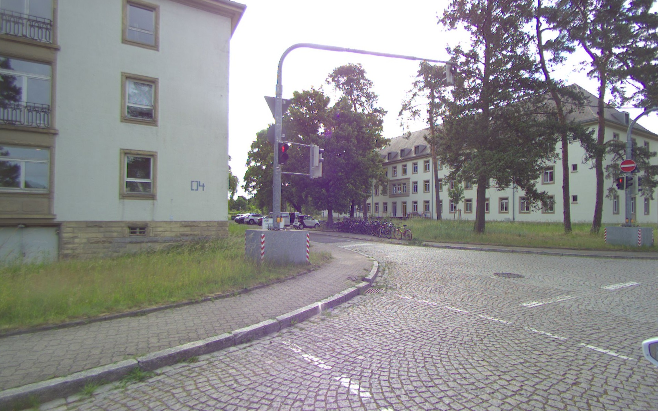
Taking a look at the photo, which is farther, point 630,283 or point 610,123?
point 610,123

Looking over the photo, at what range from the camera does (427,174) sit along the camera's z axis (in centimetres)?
5967

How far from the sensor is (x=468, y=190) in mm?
51997

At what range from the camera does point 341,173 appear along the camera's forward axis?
29.7 m

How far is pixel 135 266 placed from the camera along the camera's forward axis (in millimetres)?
6864

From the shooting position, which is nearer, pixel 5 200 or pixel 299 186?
pixel 5 200

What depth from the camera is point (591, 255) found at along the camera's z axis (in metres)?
13.1

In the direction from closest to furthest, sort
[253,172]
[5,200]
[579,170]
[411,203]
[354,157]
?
[5,200] < [354,157] < [579,170] < [253,172] < [411,203]

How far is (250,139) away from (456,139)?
147 ft

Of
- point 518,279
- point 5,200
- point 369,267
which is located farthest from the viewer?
point 5,200

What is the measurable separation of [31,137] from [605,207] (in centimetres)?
5052

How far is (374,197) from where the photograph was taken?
240 feet

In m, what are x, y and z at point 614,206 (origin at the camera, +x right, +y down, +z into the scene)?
(33.46, -0.13, 39.85)

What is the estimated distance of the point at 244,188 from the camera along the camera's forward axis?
187 feet

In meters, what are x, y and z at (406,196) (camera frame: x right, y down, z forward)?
(14.33, -2.12, 64.26)

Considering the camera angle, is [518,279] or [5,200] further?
[5,200]

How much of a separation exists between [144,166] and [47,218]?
5433 mm

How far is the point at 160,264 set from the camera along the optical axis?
720 centimetres

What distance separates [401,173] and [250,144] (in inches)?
1138

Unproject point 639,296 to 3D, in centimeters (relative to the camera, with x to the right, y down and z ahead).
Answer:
(585, 161, 641)

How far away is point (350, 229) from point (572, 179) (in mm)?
29343

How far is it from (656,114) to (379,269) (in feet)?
73.0

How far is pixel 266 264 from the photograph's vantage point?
846 cm
